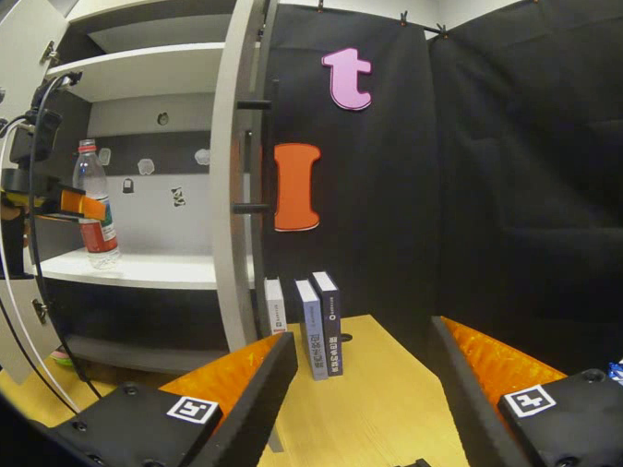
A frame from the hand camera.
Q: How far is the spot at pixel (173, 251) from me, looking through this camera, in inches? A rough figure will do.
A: ~29in
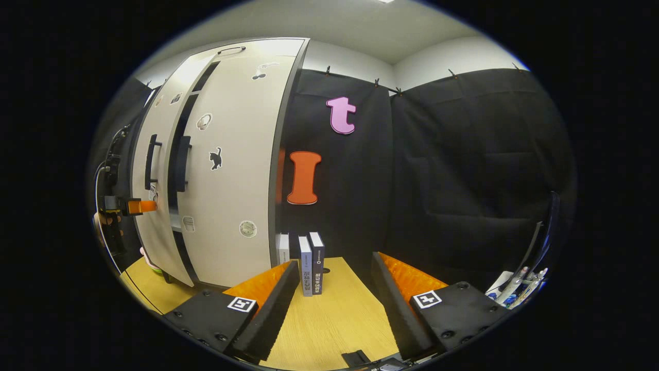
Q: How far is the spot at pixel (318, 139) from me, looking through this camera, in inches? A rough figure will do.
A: ~36in
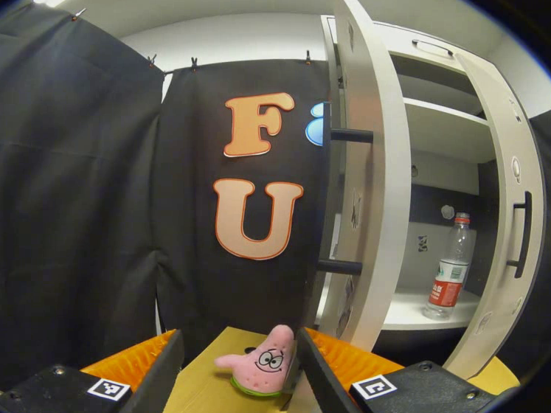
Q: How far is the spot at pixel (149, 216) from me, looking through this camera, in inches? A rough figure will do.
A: ~30in
